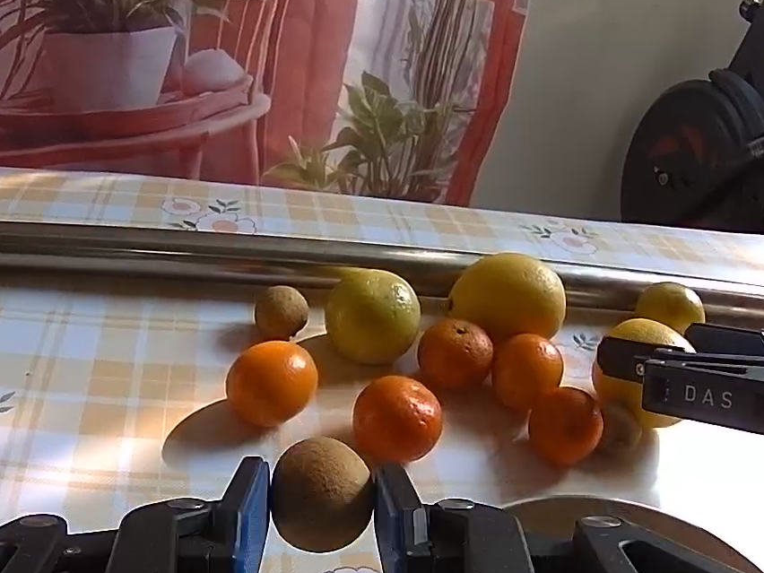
From the camera's view, would pushing the long metal tube on its left side make it slide toward the small brown round fruit at (322, 499)?
Yes
If the small brown round fruit at (322, 499) and the lemon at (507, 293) traded places in a tray, with the small brown round fruit at (322, 499) moving to where the lemon is, which way in the image would the small brown round fruit at (322, 499) move, left or right?
Right
If the lemon and the long metal tube got mixed up and traded places, where would the long metal tube sit relative to the lemon afterward, right or left?
Right
A gripper starting at the camera moves straight at a fixed speed. Which of the small brown round fruit at (322, 499) or the long metal tube takes more time to reach?
The long metal tube
Sweeping upward from the bottom border of the picture, would the long metal tube be reached before the small brown round fruit at (322, 499)?
No
